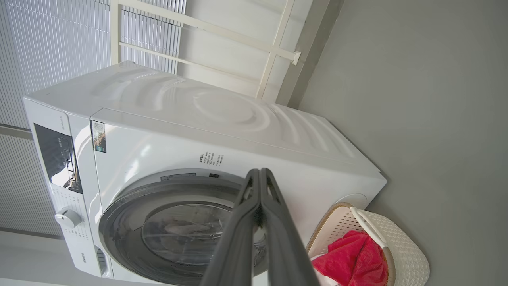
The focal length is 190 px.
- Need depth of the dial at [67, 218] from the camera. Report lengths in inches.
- It's 18.3 inches away.
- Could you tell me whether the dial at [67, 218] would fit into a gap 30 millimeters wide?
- no
